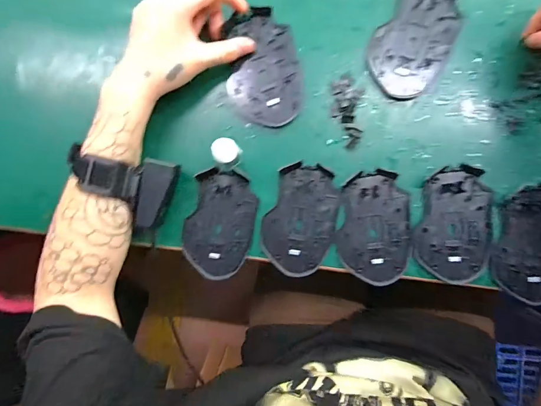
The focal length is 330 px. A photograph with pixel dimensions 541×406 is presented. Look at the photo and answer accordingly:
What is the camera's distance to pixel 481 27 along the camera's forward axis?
349 millimetres

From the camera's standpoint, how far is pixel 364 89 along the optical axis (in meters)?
0.35

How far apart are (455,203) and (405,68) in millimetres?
145

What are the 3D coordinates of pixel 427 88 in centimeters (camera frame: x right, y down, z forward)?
(15.8, -11.5, 35.1)

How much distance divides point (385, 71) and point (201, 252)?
0.27 m

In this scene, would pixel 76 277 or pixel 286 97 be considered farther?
pixel 286 97

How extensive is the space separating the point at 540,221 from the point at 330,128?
0.746ft

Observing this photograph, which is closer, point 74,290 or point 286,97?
point 74,290

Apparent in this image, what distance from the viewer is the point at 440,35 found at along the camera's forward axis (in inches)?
13.86

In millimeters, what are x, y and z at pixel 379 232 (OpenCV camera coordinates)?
(112, 31, 349)

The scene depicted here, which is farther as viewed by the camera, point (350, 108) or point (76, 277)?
point (350, 108)

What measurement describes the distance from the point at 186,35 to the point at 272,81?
0.10m

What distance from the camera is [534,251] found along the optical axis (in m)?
0.34

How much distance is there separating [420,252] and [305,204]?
0.13 meters

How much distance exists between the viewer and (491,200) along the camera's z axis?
1.134ft

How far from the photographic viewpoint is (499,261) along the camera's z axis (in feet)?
1.13

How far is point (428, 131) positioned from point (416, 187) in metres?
0.06

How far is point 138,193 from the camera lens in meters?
0.33

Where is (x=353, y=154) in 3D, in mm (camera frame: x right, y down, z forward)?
(85, -49, 354)

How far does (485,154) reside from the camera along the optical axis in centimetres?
35.1

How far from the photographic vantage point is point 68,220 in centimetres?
30.1
